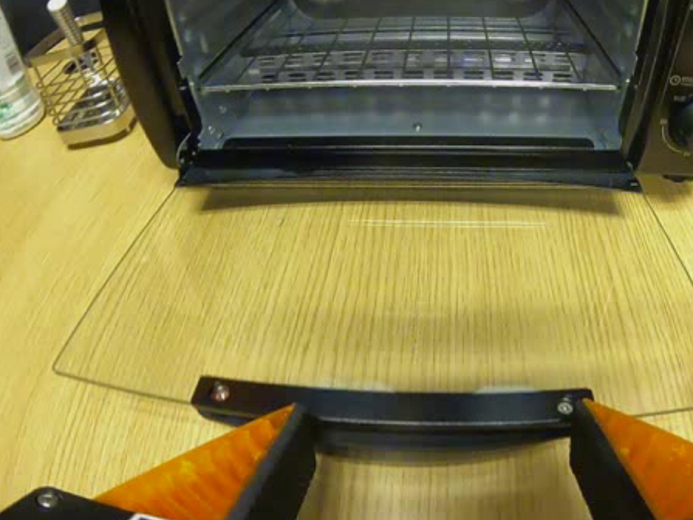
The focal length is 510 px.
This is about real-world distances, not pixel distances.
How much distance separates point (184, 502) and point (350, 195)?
0.225 metres

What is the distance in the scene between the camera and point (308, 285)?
252 millimetres

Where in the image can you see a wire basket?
(84, 84)

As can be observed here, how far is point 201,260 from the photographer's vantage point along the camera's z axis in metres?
0.272

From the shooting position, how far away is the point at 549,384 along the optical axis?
0.648 feet

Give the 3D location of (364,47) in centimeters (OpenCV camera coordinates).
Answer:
(0.8, -17.5, 33.6)

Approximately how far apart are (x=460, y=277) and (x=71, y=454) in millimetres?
218

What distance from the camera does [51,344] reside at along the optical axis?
244mm

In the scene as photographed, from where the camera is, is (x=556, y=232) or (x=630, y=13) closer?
(x=630, y=13)

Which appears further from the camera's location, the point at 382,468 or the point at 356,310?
the point at 356,310

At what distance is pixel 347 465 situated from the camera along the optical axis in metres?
0.188

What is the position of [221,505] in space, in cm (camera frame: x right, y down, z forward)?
(-3.0, 6.3, 9.9)

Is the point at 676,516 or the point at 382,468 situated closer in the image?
the point at 676,516

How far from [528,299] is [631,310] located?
52 mm

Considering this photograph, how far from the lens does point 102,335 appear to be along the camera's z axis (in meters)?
0.244

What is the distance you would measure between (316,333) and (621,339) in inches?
5.53

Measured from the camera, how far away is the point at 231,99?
298mm

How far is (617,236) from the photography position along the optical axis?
0.811 ft
